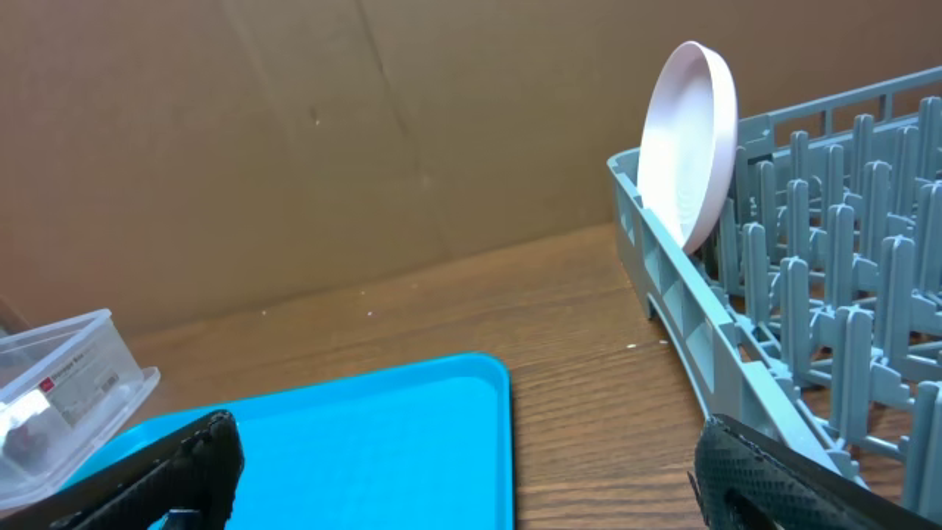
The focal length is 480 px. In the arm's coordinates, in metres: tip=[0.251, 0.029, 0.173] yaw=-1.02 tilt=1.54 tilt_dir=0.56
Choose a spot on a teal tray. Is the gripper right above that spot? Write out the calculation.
Teal tray: at (377, 448)
Going straight down, the gripper lands: below the picture
Error right in the picture ≈ -0.134 m
Error up in the picture ≈ 0.198 m
Picture right, in the arm's axes = (cos(yaw), sin(yaw)) = (cos(-1.02), sin(-1.02)) = (0.523, -0.852)
Picture up, in the arm's axes = (-sin(yaw), cos(yaw)) = (0.852, 0.523)
Move = error right * picture right + error up * picture up = -0.134 * (0.523, -0.852) + 0.198 * (0.852, 0.523) = (0.099, 0.218) m
Target = tip + move = (0.251, 0.029) + (0.099, 0.218) = (0.350, 0.247) m
Length of the move = sqrt(0.099^2 + 0.218^2) = 0.239 m
Lined up (within 0.02 m)? 0.239 >= 0.02, so no
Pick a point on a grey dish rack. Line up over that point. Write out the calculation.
Grey dish rack: at (799, 306)
Going straight down, the gripper lands: below the picture
Error right in the picture ≈ 0.161 m
Error up in the picture ≈ 0.167 m
Picture right, in the arm's axes = (cos(yaw), sin(yaw)) = (cos(-1.02), sin(-1.02)) = (0.523, -0.852)
Picture up, in the arm's axes = (-sin(yaw), cos(yaw)) = (0.852, 0.523)
Move = error right * picture right + error up * picture up = 0.161 * (0.523, -0.852) + 0.167 * (0.852, 0.523) = (0.226, -0.050) m
Target = tip + move = (0.251, 0.029) + (0.226, -0.050) = (0.477, -0.021) m
Length of the move = sqrt(0.226^2 + (-0.050)^2) = 0.231 m
Lined up before the move (within 0.02 m)? 0.231 >= 0.02, so no
